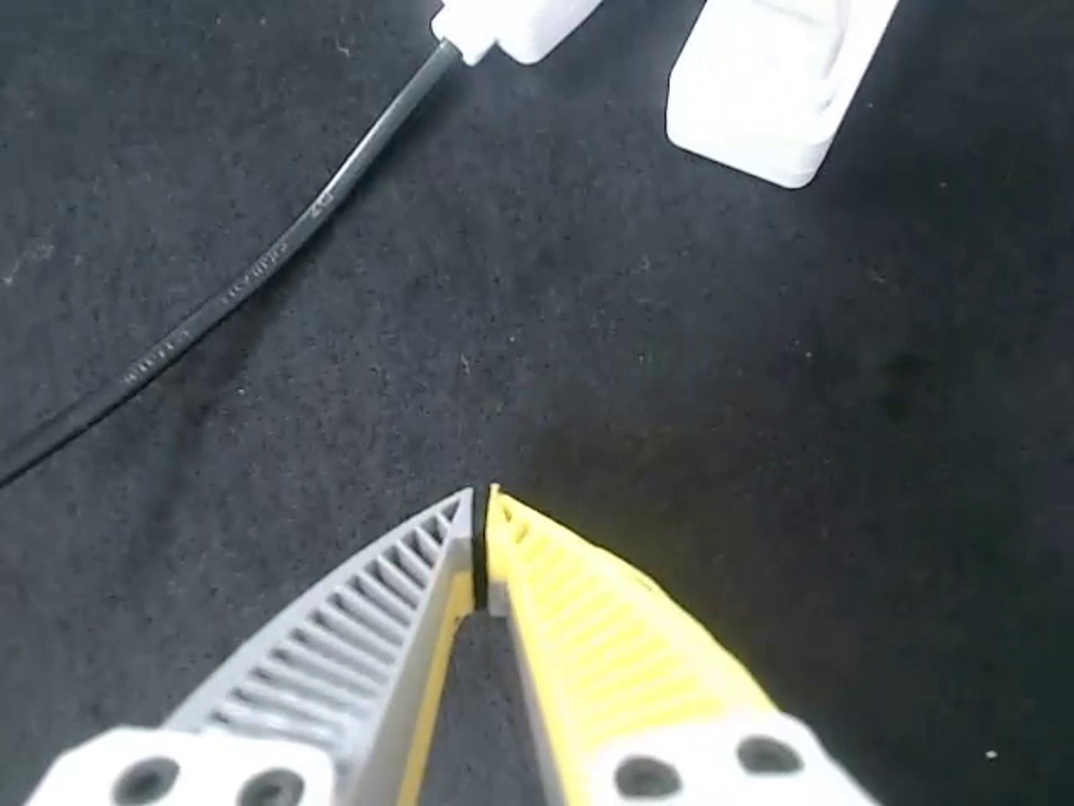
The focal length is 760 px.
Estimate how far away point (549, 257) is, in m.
0.147
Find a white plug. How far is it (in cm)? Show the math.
Location: (527, 29)
Opposite edges: (433, 32), (569, 32)
Size in the image = 569 - 433 = 136 px
Actual size ≈ 2.7 cm
Depth = focal length · actual size / size in the image = 760 · 2.7 / 136 = 15.1 cm
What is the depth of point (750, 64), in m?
0.124
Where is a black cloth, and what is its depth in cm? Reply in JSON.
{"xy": [796, 402], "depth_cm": 13.7}
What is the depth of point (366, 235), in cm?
15.3
